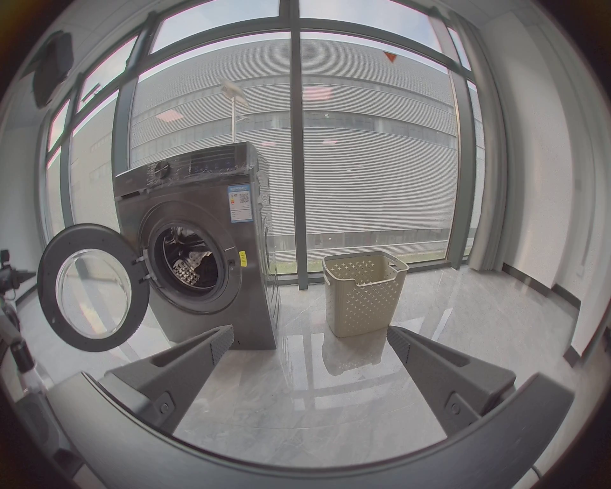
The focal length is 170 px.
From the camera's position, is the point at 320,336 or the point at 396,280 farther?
the point at 320,336

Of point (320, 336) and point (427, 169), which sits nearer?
point (320, 336)

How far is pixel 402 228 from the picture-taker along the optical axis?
3.855ft

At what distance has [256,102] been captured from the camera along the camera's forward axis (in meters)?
0.853

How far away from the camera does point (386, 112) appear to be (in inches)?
34.84

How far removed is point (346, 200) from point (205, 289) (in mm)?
954

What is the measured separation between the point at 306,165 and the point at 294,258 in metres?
0.656

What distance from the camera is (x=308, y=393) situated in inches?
18.81

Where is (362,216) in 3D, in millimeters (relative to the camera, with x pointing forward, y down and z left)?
(1116, -191, -399)

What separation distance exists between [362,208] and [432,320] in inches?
32.81

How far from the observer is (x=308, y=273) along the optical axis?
122.0 centimetres

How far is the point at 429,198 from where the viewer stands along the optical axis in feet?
3.666

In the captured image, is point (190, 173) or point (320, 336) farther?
point (320, 336)

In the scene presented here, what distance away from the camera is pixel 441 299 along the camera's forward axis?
2.932 ft

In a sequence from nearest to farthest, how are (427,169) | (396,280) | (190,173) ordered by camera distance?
(190,173), (396,280), (427,169)

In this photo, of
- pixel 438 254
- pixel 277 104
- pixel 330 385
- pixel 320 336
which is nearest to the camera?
pixel 330 385

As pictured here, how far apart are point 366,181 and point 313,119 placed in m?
0.525

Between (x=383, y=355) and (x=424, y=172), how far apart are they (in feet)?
4.185

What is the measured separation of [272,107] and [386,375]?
156.6 centimetres

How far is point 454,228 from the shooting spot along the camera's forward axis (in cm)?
120.3

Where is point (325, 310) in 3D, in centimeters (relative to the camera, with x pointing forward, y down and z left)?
(93.7, 39.3, -11.5)

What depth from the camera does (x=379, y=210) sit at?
43.81 inches

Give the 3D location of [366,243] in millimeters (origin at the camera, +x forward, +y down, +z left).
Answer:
(1190, -9, -452)
